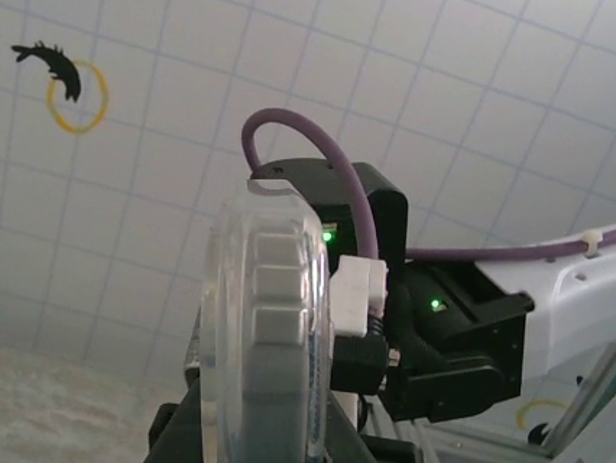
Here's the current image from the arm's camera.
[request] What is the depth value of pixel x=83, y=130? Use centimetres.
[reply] about 61.3 centimetres
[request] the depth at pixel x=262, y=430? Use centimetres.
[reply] about 7.0 centimetres
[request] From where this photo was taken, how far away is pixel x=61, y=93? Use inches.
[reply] about 23.4 inches
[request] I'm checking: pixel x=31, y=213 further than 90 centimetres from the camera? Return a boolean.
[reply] false
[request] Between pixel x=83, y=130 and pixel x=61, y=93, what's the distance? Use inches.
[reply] about 1.8 inches
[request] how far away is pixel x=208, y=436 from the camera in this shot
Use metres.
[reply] about 0.071 metres
